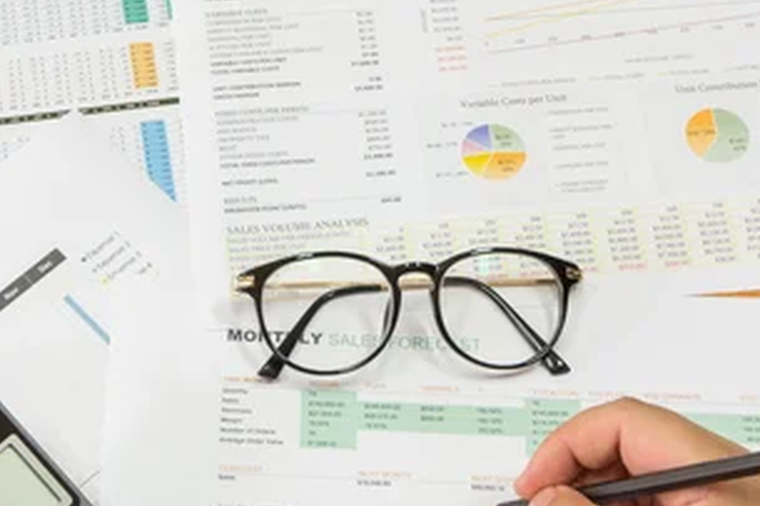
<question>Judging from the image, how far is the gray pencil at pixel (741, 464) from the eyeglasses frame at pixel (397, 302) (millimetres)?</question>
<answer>166</answer>
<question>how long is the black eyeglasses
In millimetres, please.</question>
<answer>134</answer>
